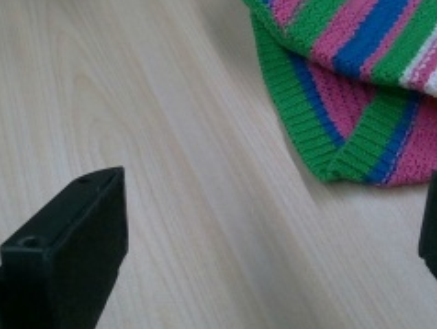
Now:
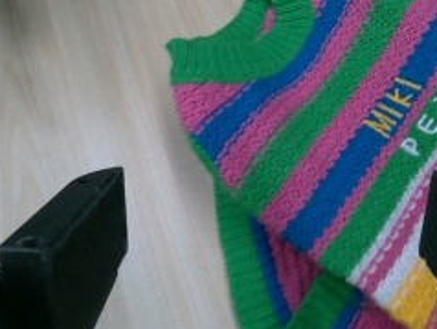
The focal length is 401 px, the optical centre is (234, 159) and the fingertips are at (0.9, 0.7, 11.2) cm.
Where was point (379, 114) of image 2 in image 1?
out of view
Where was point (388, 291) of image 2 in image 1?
out of view
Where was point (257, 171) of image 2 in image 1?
[305, 13]
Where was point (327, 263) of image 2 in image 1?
[379, 72]
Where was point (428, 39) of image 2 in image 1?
out of view
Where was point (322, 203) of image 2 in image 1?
[364, 37]
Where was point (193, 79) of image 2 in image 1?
out of view
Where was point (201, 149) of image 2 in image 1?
out of view
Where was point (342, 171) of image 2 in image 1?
[377, 17]
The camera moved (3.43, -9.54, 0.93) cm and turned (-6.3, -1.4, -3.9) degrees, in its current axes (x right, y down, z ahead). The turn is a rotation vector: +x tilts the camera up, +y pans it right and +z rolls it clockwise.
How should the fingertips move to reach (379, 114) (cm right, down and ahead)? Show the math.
Same point in image 1: out of view, so can't triangulate
Depth by eye ~ 19.5 cm
Right of the camera = (x - centre x) * depth / focal length = (379 - 234) * 19.5 / 401 = 7.1 cm
Down from the camera = (y - centre y) * depth / focal length = (114 - 159) * 19.5 / 401 = -2.2 cm
Offset = (right, down, depth) - fingertips = (7.1, -2.2, 19.5) - (0.9, 0.7, 11.2) = (6.2, -2.9, 8.3) cm
Between the fingers? no
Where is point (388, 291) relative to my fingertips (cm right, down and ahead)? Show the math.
Same point in image 1: out of view, so can't triangulate
Depth by eye ~ 15.1 cm
Right of the camera = (x - centre x) * depth / focal length = (388 - 234) * 15.1 / 401 = 5.8 cm
Down from the camera = (y - centre y) * depth / focal length = (291 - 159) * 15.1 / 401 = 5.0 cm
Offset = (right, down, depth) - fingertips = (5.8, 5.0, 15.1) - (0.9, 0.7, 11.2) = (4.9, 4.3, 3.9) cm
Between the fingers? no
